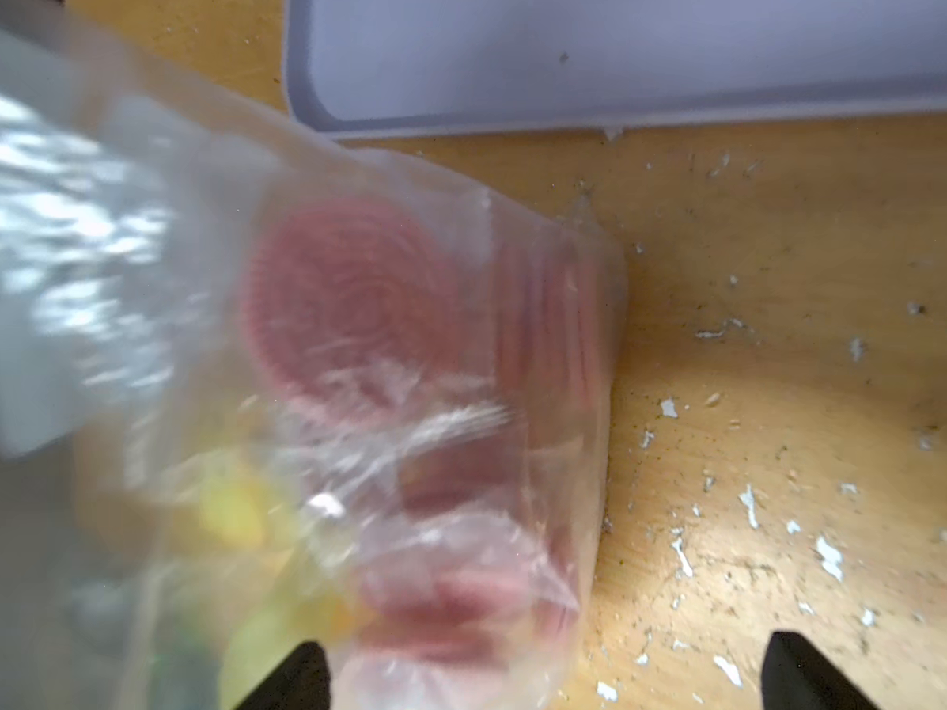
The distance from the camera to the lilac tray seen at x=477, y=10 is 21 cm.
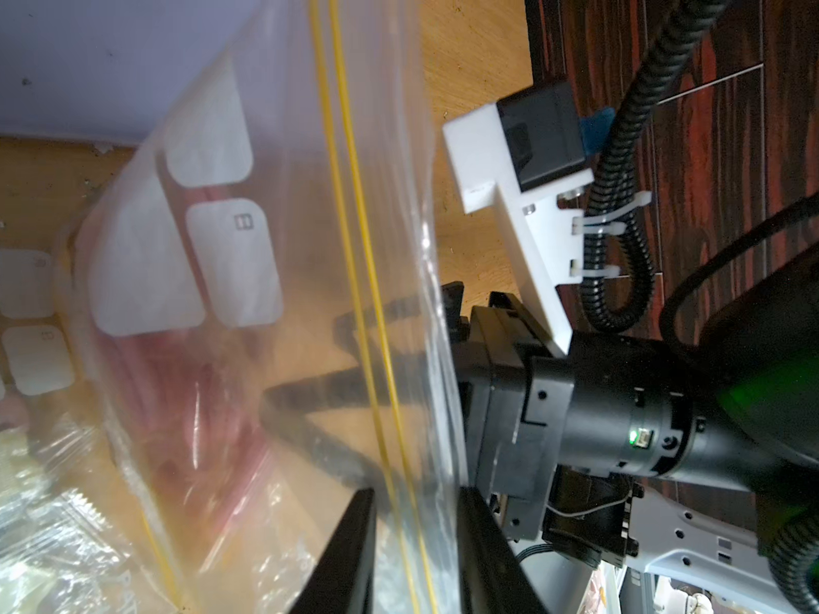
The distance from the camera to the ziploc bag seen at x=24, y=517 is 14 cm.
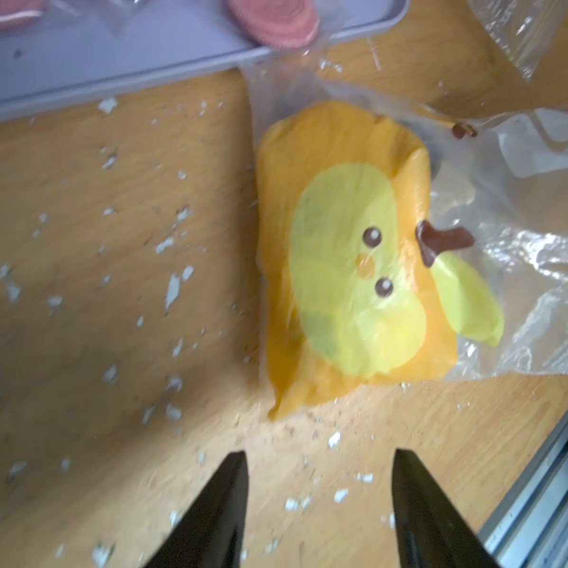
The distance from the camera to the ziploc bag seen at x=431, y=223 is 13 cm.
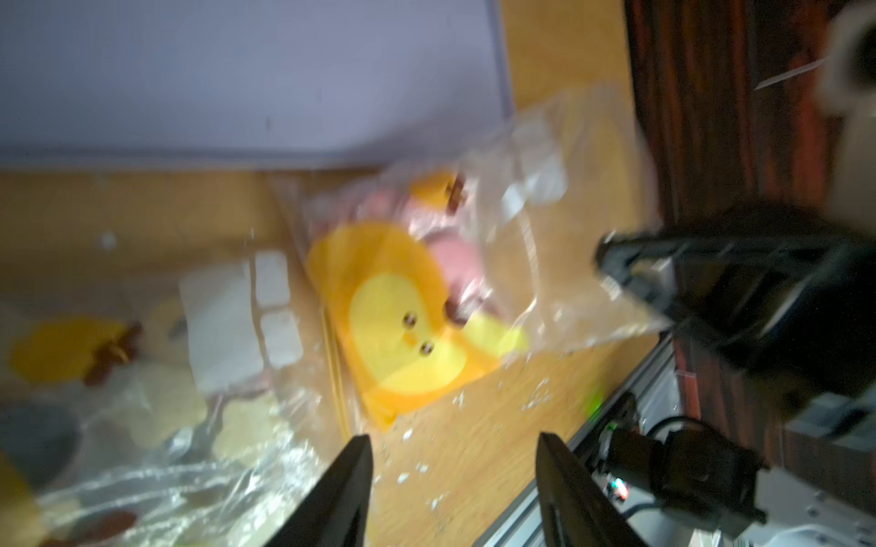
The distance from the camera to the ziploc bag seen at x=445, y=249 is 16 cm.
